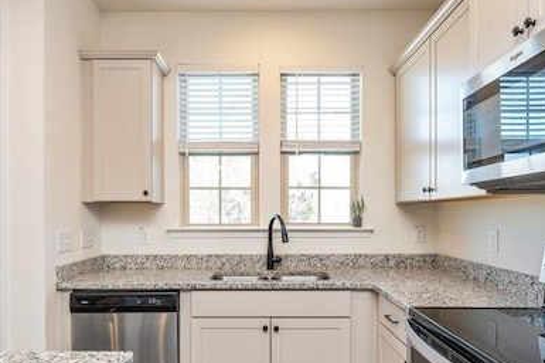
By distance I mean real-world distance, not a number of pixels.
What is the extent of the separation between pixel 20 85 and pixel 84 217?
2.81 ft

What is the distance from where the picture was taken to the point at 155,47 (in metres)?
3.16

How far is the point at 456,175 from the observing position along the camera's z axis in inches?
81.8

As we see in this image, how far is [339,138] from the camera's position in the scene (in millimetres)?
3147

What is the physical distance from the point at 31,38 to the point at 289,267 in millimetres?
2009

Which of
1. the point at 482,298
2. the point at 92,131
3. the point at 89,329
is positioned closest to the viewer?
the point at 482,298

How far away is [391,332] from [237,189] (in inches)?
59.1

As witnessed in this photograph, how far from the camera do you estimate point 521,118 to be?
4.53 ft

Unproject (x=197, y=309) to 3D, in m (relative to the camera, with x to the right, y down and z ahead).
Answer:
(-0.42, 0.72, 2.40)

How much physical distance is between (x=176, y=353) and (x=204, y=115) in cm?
163

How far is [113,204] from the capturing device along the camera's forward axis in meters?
3.03

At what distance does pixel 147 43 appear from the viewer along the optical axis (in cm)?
315

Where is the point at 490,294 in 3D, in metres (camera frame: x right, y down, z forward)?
(1.02, 0.53, 2.02)

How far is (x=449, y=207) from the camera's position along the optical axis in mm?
2898

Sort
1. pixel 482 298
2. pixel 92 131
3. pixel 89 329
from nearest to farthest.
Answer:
pixel 482 298
pixel 89 329
pixel 92 131

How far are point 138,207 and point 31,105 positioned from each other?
992mm

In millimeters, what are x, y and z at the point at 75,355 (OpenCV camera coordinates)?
(-527, 465, 1127)

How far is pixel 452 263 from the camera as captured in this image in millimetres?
2742

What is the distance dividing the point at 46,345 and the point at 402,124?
247 centimetres

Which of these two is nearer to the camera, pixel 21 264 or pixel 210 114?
pixel 21 264

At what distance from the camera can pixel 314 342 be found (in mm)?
2405

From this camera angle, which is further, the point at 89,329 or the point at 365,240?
the point at 365,240

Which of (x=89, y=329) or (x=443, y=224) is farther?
(x=443, y=224)
